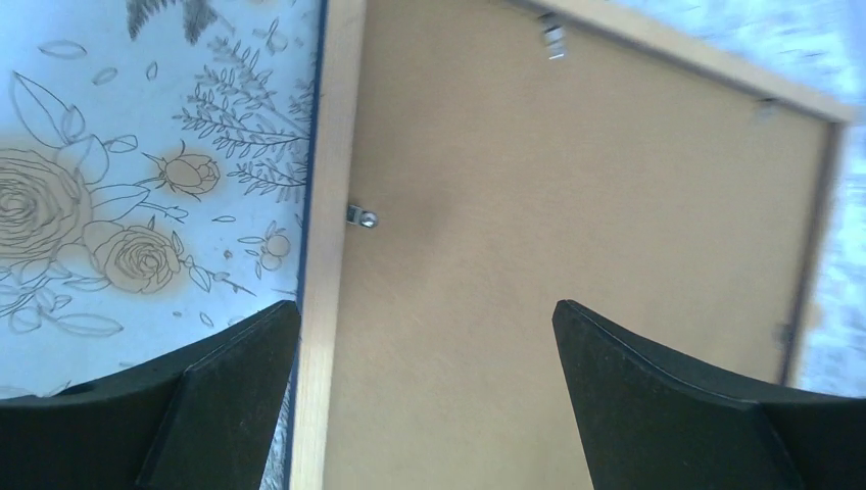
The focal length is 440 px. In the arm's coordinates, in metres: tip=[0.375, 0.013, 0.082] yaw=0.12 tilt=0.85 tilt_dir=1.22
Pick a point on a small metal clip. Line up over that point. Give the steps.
Small metal clip: pixel (358, 216)
Where the gripper would land: (363, 269)
Error right in the image ≈ -0.003 m
Error up in the image ≈ 0.026 m
Image right, in the arm's axes = (cos(yaw), sin(yaw)) = (cos(0.12), sin(0.12)) = (0.993, 0.120)
Image up, in the arm's axes = (-sin(yaw), cos(yaw)) = (-0.120, 0.993)
Move = error right * image right + error up * image up = -0.003 * (0.993, 0.120) + 0.026 * (-0.120, 0.993) = (-0.006, 0.025) m
Goal = tip + move = (0.375, 0.013) + (-0.006, 0.025) = (0.369, 0.038) m
Length of the move = sqrt((-0.006)^2 + 0.025^2) = 0.026 m
Lined up already (within 0.02 m)? 0.026 >= 0.02, so no
